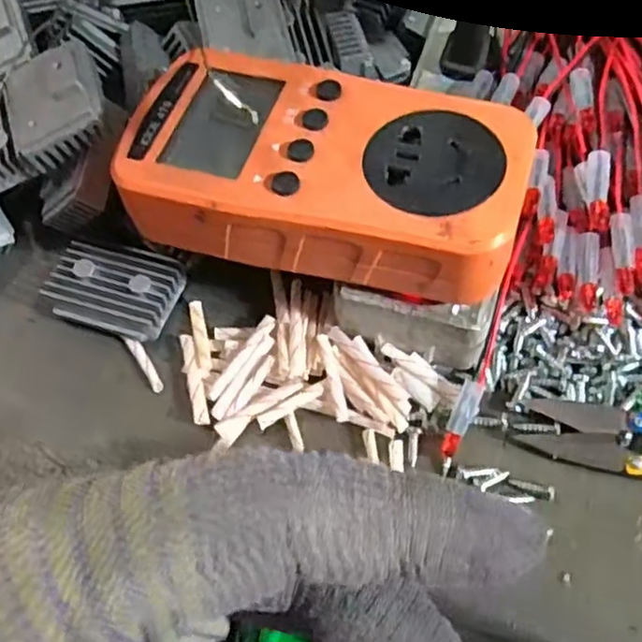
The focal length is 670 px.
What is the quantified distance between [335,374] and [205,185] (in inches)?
3.08

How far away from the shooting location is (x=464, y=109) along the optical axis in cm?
21.3

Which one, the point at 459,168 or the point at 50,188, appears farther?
the point at 50,188

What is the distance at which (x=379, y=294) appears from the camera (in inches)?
8.71

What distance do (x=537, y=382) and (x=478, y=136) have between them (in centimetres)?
8.7

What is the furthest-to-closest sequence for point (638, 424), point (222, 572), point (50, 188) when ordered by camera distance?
1. point (50, 188)
2. point (638, 424)
3. point (222, 572)

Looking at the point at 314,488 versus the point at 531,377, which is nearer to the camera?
the point at 314,488

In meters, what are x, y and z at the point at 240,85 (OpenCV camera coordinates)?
(-0.027, -0.079, 0.224)

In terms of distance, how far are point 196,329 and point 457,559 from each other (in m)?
0.161

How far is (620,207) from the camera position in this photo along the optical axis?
0.226 meters

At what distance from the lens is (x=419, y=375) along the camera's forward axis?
0.755 feet

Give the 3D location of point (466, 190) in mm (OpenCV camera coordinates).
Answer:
(42, -38, 195)

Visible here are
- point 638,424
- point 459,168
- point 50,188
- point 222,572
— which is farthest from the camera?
point 50,188

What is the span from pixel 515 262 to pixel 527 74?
8.1cm

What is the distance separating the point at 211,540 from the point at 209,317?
157 millimetres

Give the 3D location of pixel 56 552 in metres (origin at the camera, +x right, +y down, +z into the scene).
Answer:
(-0.042, 0.037, 0.106)

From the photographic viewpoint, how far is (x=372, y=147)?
0.681 ft

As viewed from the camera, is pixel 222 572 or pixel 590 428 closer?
pixel 222 572

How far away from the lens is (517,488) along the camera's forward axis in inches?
8.61

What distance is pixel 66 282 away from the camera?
0.824ft

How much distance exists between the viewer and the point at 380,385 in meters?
0.232

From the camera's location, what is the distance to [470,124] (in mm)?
208

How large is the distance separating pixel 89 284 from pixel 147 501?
162 mm
